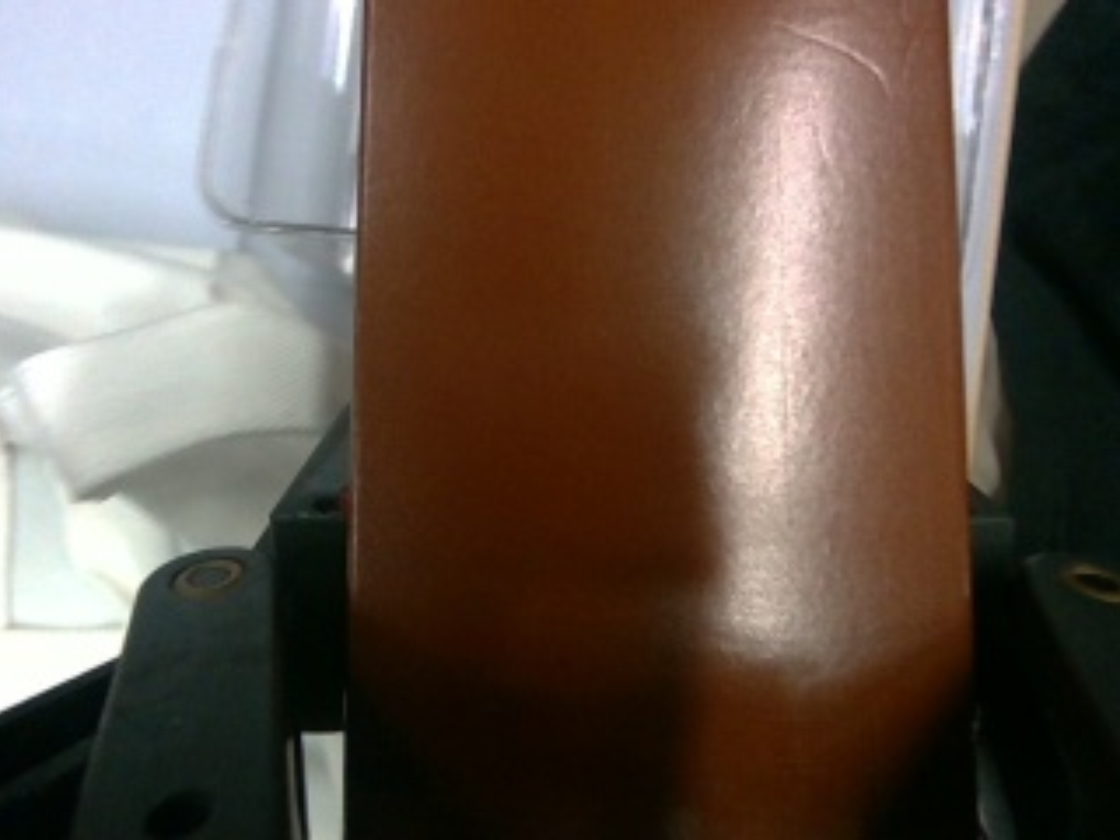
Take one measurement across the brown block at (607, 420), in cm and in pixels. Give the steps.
Physical span: about 5.5 cm
Opposite edges: (358, 420), (960, 420)
Apparent span = 960 - 358 = 602 px
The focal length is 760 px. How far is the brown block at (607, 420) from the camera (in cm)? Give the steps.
Distance from the camera = focal length * physical span / apparent span = 760 * 5.5 / 602 = 6.9 cm
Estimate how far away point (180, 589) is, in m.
0.073
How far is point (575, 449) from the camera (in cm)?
6.9
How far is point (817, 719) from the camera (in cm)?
6.7
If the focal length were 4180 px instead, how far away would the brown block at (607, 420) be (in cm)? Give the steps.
Distance from the camera = focal length * physical span / apparent span = 4180 * 5.5 / 602 = 38.2 cm
